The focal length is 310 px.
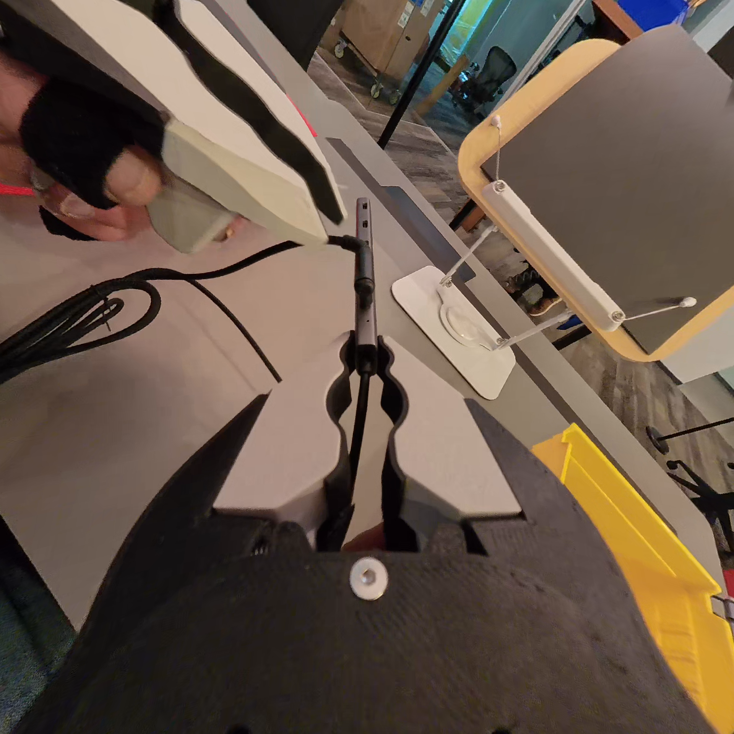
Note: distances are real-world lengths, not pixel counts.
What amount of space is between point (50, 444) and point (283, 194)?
209 mm

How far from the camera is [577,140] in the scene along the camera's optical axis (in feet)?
1.14

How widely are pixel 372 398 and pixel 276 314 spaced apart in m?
0.14

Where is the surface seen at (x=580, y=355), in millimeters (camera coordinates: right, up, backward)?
(1862, 99, -2691)

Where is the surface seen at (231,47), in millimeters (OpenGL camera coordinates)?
(-53, 124, -119)

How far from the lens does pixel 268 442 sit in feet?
0.26

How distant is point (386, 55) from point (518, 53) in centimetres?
297.4

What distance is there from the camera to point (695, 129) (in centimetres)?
35.3

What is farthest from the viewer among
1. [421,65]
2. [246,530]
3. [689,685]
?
[421,65]

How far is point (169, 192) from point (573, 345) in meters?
3.25

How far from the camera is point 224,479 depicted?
0.07 meters

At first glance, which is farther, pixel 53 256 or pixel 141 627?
pixel 53 256

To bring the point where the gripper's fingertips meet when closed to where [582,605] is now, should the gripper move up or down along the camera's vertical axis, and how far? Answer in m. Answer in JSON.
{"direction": "down", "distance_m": 0.054}

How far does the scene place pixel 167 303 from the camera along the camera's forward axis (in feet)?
0.87

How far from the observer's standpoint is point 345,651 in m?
0.04

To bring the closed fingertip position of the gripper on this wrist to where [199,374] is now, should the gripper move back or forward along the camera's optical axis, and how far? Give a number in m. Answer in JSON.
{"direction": "forward", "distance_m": 0.099}

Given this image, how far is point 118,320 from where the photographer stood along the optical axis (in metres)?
0.24

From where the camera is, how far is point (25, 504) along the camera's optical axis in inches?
6.61

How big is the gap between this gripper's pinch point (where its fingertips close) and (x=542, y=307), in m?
2.87

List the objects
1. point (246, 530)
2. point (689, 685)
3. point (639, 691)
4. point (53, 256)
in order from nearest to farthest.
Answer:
point (639, 691), point (246, 530), point (53, 256), point (689, 685)

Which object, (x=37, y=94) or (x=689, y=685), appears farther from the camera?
(x=689, y=685)

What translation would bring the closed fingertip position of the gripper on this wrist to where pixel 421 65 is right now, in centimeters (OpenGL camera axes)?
(26.3, 143.1, -132.4)

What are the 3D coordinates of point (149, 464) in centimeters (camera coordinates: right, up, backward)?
(-14.5, -6.5, -20.5)

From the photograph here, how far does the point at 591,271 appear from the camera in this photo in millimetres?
342

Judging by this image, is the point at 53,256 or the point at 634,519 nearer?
the point at 53,256

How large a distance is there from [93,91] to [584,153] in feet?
1.46

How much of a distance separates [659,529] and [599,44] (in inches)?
21.23
